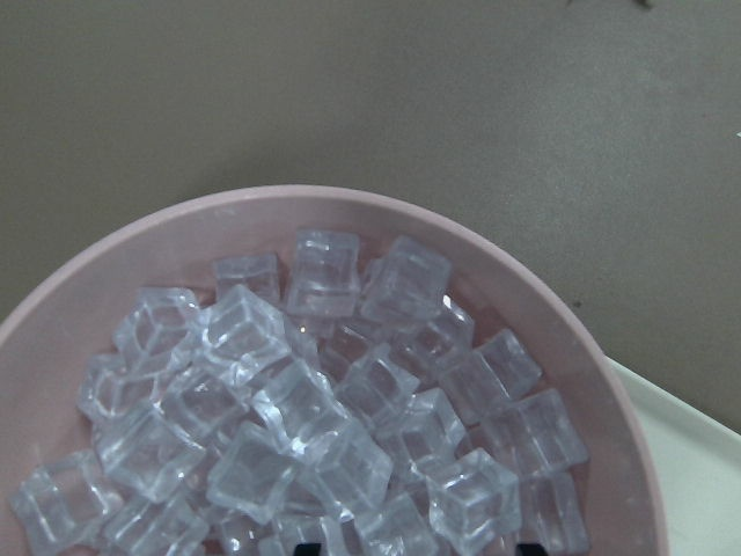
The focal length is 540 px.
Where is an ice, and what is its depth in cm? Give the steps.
Position in the image: (475, 497)
Opposite edges: (431, 523), (517, 481)
Apparent size = √((517 - 431)² + (523 - 481)²) = 96 px
Physical size ≈ 3.1 cm
Distance = focal length · physical size / apparent size = 540 · 3.1 / 96 = 17.4 cm
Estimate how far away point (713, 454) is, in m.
0.24
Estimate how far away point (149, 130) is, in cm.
26.5
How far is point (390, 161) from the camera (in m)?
0.27
